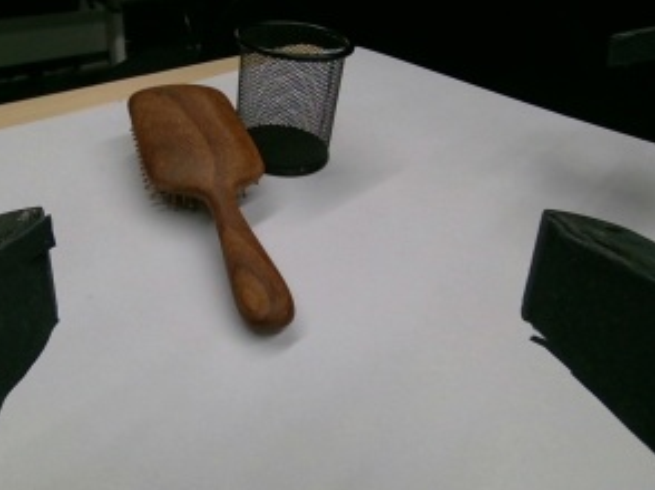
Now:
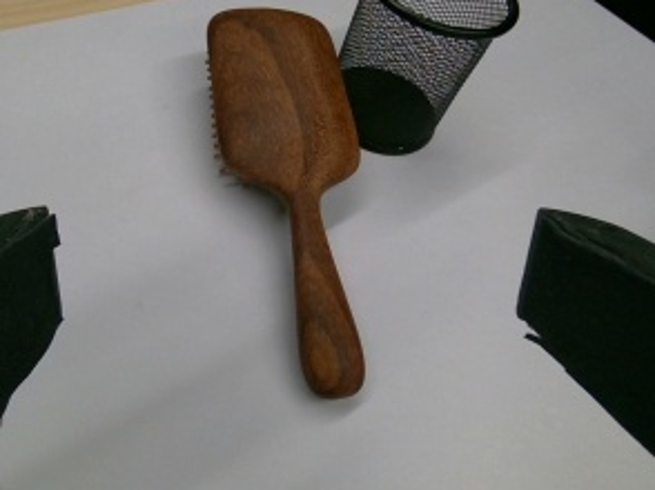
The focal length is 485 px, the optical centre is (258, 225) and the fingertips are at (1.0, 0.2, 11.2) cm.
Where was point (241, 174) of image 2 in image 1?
[165, 186]
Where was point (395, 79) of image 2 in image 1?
[289, 129]
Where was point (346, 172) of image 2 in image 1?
[253, 174]
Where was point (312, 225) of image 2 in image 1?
[230, 208]
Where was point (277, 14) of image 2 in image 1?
[181, 86]
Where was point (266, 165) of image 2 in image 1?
[185, 175]
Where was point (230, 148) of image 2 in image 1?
[154, 169]
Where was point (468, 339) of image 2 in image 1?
[389, 285]
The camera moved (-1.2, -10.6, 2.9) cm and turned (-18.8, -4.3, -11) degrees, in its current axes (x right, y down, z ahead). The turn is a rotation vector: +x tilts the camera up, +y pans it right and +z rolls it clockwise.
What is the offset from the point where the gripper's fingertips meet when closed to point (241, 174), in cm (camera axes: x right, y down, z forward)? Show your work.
In image 1: (165, 186)
Lens distortion: small
Corrected for the turn = (165, 186) rotated by (18.8, 4.3, 11) degrees = (222, 2)
Parallax in y = 2 - 174 = -172 px
Pixels from centre = 2 - 225 = -223 px
Depth = (focal length × move down - pixels from centre × move ahead) / parallax = (485 × (-10.6) - (-223) × 2.9) / (-172) = (-5141 - (-646.7)) / (-172) = -4494.3 / (-172) = 26.1 cm
Right of the camera = (x - centre x) × depth / focal length = (241 - 258) × 26.1 / 485 = -0.9 cm
Down from the camera = (y - centre y) × depth / focal length = (174 - 225) × 26.1 / 485 = -2.7 cm
From the fingertips = (right, down, depth) - fingertips = (-0.9, -2.7, 26.1) - (1.0, 0.2, 11.2) = (-1.9, -2.9, 14.9) cm
Between the fingers? no
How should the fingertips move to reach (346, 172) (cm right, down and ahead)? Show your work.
In image 1: (253, 174)
Lens distortion: small
Corrected for the turn = (253, 174) rotated by (18.8, 4.3, 11) degrees = (318, 5)
Parallax in y = 5 - 172 = -167 px
Pixels from centre = 5 - 225 = -220 px
Depth = (focal length × move down - pixels from centre × move ahead) / parallax = (485 × (-10.6) - (-220) × 2.9) / (-167) = (-5141 - (-638)) / (-167) = -4503 / (-167) = 27.0 cm
Right of the camera = (x - centre x) × depth / focal length = (346 - 258) × 27.0 / 485 = 4.9 cm
Down from the camera = (y - centre y) × depth / focal length = (172 - 225) × 27.0 / 485 = -3.0 cm
From the fingertips = (right, down, depth) - fingertips = (4.9, -3.0, 27.0) - (1.0, 0.2, 11.2) = (3.9, -3.2, 15.8) cm
Between the fingers? no
